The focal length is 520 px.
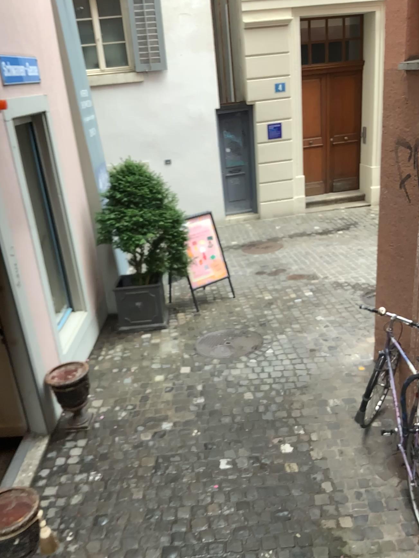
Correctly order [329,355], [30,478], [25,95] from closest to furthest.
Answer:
[30,478], [25,95], [329,355]

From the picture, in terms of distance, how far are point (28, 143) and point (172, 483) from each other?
2925 mm

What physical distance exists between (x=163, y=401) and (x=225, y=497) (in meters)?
1.27

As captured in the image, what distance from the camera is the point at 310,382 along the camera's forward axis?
4.47m

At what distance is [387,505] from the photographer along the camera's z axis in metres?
3.15

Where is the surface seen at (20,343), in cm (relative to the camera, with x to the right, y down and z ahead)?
(-141, 48, 387)

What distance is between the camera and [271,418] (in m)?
4.07

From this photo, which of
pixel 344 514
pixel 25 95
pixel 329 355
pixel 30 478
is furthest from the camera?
pixel 329 355

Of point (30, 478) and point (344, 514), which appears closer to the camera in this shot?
point (344, 514)

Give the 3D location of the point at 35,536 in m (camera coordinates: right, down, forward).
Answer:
(-0.96, 1.42, 2.86)

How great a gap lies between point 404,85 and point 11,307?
3101 mm

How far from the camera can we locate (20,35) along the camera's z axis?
428 centimetres

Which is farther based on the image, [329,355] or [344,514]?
[329,355]

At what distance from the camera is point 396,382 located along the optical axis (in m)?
3.52

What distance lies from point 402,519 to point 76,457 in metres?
2.29

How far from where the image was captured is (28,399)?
4.03 metres

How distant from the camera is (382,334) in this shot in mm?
4086

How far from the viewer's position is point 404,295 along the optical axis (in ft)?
12.0

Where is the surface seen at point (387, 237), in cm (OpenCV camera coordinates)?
(128, -30, 372)

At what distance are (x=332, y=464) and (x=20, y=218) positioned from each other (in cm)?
284

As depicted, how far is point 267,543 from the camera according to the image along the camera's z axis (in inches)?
117

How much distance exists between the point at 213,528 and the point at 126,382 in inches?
76.8
